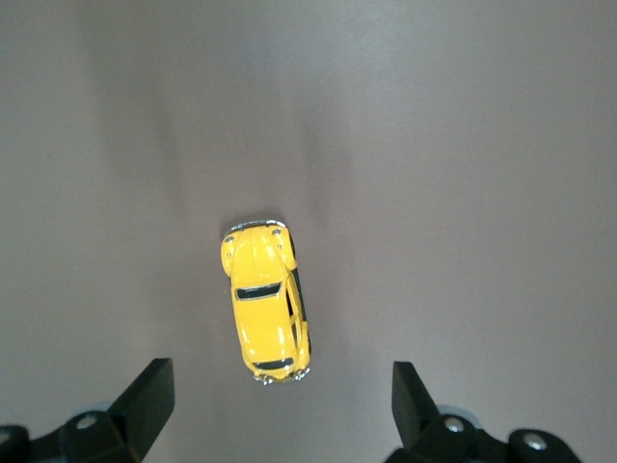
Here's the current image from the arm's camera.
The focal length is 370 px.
Taking depth into account, what's the distance between point 43,128 and point 550,139? Report lengths in millimeters. Just the number.
=> 340
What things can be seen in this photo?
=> A yellow toy car on a plain grey surface and two black gripper fingers.
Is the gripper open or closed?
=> It is open.
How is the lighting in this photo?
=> The lighting is soft and somewhat dim, with faint shadows and reflections on the surface.
Give me the direct distance from the car at 267,300 to point 517,217. Report lengths in millimeters. Just the number.
=> 174
